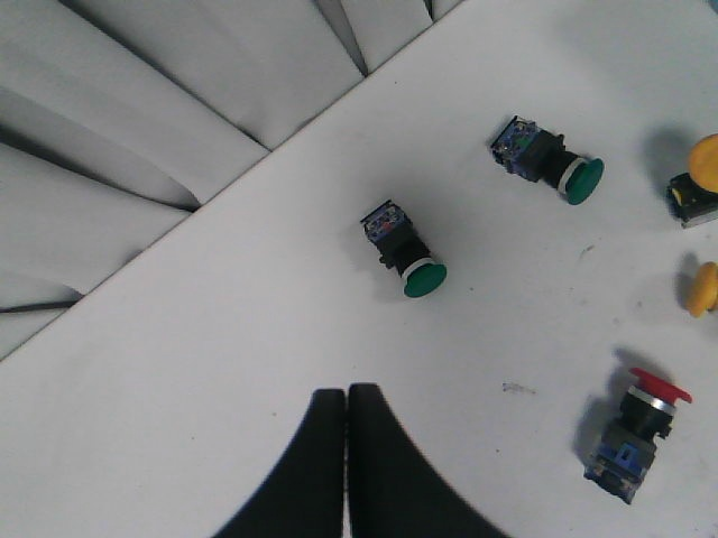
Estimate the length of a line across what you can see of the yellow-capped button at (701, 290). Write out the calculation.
Actual span ≈ 3.2 cm
Edge pixels: (701, 266), (701, 314)
Span in pixels = 314 - 266 = 48 px
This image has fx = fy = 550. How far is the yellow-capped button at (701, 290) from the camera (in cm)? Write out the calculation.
Depth = focal length * actual span / span in pixels = 550 * 3.2 / 48 = 36.7 cm
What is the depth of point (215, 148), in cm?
47.0
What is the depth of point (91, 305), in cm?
55.6
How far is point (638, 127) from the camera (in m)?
0.422
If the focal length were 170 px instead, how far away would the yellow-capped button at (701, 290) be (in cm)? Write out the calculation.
Depth = focal length * actual span / span in pixels = 170 * 3.2 / 48 = 11.3 cm
